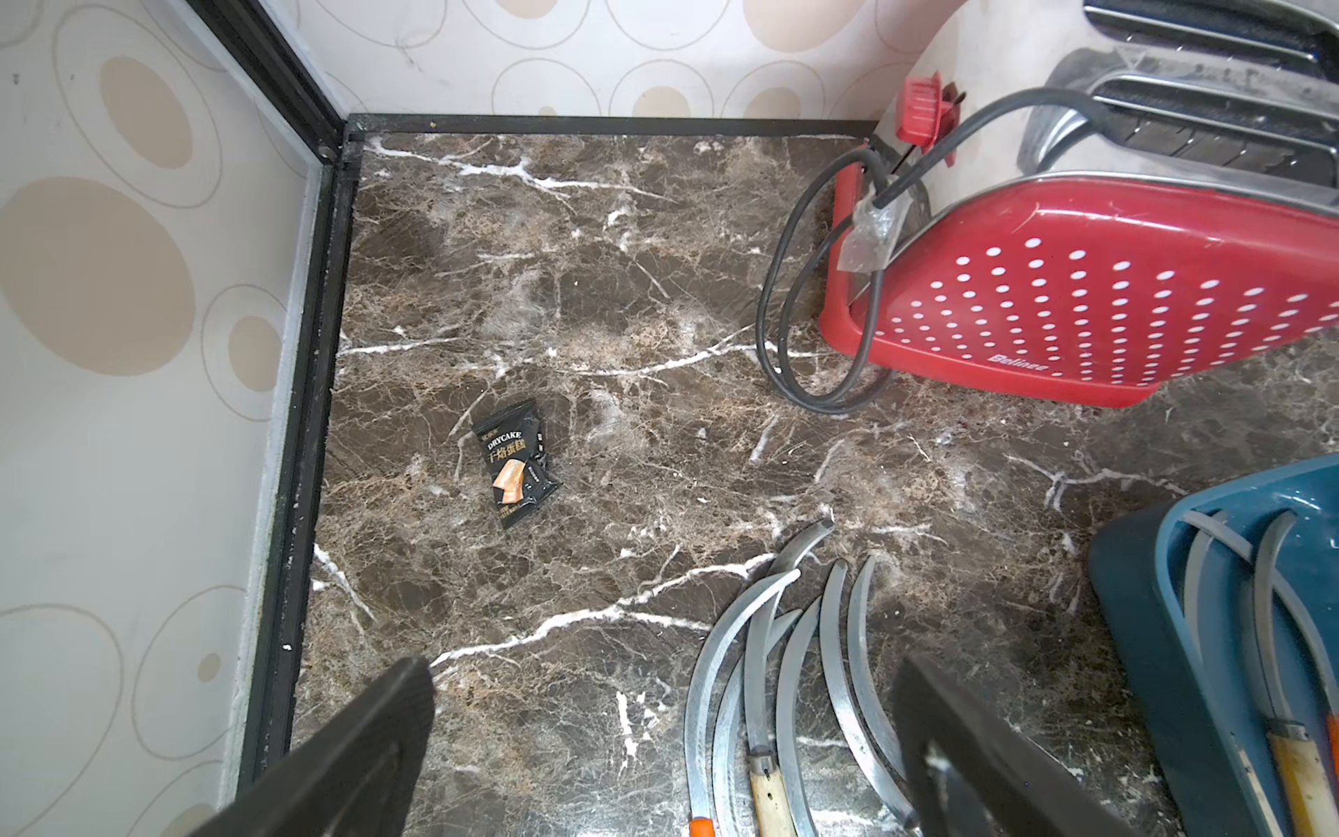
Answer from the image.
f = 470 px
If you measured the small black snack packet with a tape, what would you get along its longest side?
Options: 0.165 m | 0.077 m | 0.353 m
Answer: 0.077 m
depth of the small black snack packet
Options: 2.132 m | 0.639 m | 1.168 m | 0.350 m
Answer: 0.350 m
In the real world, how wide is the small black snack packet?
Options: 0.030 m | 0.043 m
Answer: 0.043 m
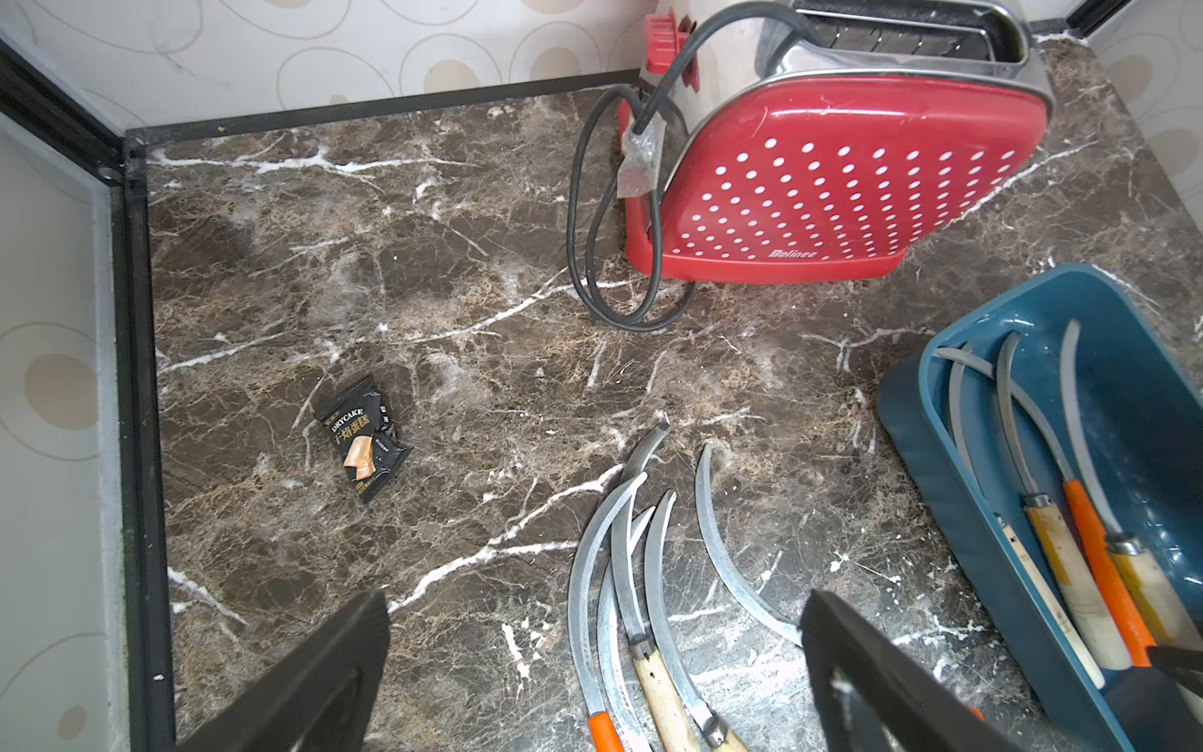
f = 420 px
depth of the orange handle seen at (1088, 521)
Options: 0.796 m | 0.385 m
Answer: 0.385 m
